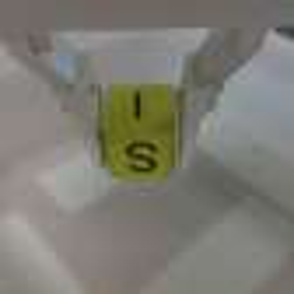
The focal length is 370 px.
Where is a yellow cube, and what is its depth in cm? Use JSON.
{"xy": [138, 127], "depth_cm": 16.4}
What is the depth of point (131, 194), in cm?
28.8
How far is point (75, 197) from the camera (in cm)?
28.2
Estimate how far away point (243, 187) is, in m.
0.298
